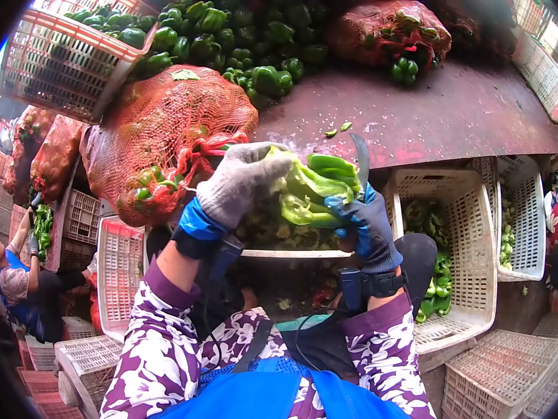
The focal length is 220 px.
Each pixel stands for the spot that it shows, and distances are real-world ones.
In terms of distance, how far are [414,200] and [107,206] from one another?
1.15 meters

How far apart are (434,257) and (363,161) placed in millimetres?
208

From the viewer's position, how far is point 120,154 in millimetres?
345

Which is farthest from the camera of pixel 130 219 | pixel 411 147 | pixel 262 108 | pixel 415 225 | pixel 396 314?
pixel 415 225

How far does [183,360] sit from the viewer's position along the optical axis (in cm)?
22.0

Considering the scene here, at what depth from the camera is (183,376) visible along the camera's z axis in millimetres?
200

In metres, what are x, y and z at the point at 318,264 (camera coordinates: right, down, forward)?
(0.145, 0.209, 0.781)

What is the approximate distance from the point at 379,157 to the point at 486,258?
1.579 feet

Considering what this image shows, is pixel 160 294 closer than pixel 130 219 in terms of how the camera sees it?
Yes

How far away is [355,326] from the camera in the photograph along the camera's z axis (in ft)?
0.96

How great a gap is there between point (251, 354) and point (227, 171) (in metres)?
0.34

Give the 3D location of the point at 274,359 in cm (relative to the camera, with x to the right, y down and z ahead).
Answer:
(-1.2, 27.2, 32.1)

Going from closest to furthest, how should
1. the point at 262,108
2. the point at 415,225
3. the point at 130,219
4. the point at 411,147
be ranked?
the point at 130,219 → the point at 411,147 → the point at 262,108 → the point at 415,225

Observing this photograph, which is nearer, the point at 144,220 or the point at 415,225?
the point at 144,220

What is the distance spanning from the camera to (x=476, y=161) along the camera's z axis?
57.7 cm

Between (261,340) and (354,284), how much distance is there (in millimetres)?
228

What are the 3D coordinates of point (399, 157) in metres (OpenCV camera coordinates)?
(0.287, -0.124, 0.445)

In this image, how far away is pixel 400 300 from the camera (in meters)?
0.26

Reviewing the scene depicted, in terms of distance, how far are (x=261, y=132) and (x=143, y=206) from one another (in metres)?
0.36

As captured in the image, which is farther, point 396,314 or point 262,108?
point 262,108

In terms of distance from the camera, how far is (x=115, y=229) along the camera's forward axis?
2.475 feet

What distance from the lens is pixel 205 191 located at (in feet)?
0.85

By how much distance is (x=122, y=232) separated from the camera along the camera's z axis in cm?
80.2
